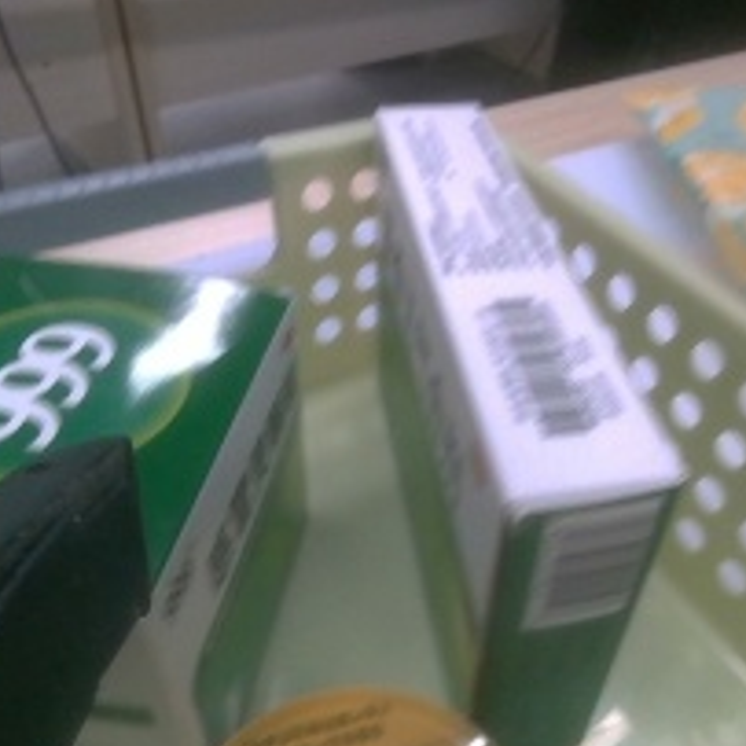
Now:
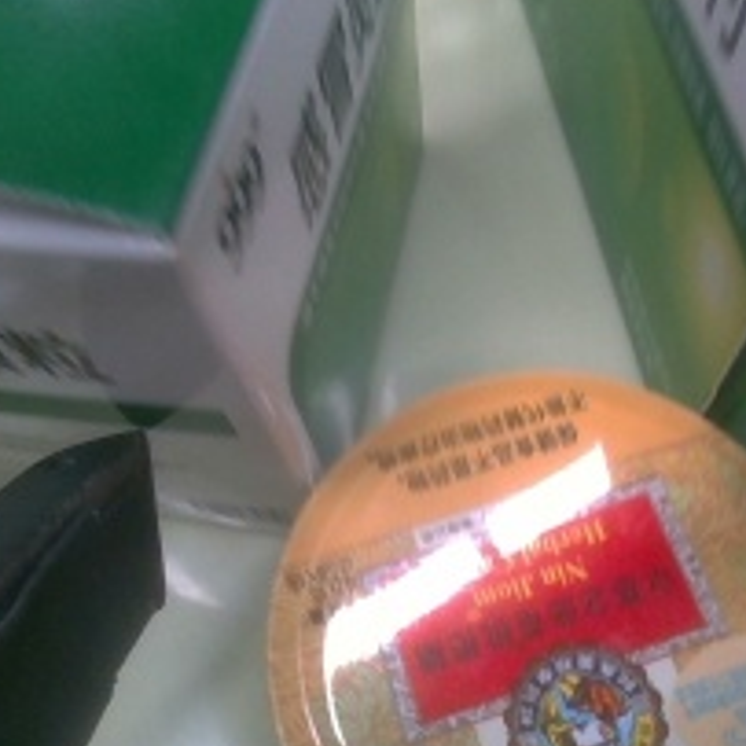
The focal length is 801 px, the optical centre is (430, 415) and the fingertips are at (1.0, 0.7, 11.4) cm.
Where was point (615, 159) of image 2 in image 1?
[426, 541]
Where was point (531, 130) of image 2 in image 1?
[386, 507]
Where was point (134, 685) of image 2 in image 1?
out of view
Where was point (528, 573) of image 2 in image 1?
out of view
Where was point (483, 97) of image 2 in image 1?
[356, 482]
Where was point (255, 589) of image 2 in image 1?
out of view
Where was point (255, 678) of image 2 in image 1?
out of view
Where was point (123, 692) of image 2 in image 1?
out of view
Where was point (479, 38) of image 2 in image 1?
[356, 443]
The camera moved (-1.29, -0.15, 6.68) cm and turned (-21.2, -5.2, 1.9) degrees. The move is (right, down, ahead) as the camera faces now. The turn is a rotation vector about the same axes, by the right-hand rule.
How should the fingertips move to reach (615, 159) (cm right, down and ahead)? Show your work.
In image 1: (426, 541)
Lens distortion: small
Without the rotation = (426, 541) rotated by (21.2, 5.2, -1.9) degrees = (499, 240)
Parallax in x = 499 − 615 = -116 px
Pixels from centre = 499 − 430 = 69 px
Depth = (focal length × move right − pixels from centre × move ahead) / parallax = (801 × (-1.29) − 69 × 6.68) / (-116) = (-1033.29 − 460.92) / (-116) = -1494.21 / (-116) = 12.9 cm
Right of the camera = (x − centre x) × depth / focal length = (615 − 430) × 12.9 / 801 = 3.0 cm
Down from the camera = (y − centre y) × depth / focal length = (159 − 415) × 12.9 / 801 = -4.1 cm
Offset = (right, down, depth) − fingertips = (3.0, -4.1, 12.9) − (1.0, 0.7, 11.4) = (2.0, -4.8, 1.5) cm
If I closed now, would that point be between the fingertips? no
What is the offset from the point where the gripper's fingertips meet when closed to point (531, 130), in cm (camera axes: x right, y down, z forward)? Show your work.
In image 1: (386, 507)
Lens distortion: small
Without the rotation = (386, 507) rotated by (21.2, 5.2, -1.9) degrees = (457, 206)
Parallax in y = 206 − 130 = 76 px
Pixels from centre = 206 − 415 = -209 px
Depth = (focal length × move down − pixels from centre × move ahead) / parallax = (801 × (-0.15) − (-209) × 6.68) / 76 = (-120.15 − (-1396.12)) / 76 = 1275.97 / 76 = 16.8 cm
Right of the camera = (x − centre x) × depth / focal length = (531 − 430) × 16.8 / 801 = 2.1 cm
Down from the camera = (y − centre y) × depth / focal length = (130 − 415) × 16.8 / 801 = -6.0 cm
Offset = (right, down, depth) − fingertips = (2.1, -6.0, 16.8) − (1.0, 0.7, 11.4) = (1.1, -6.7, 5.4) cm
If I closed now, would that point be between the fingertips? no
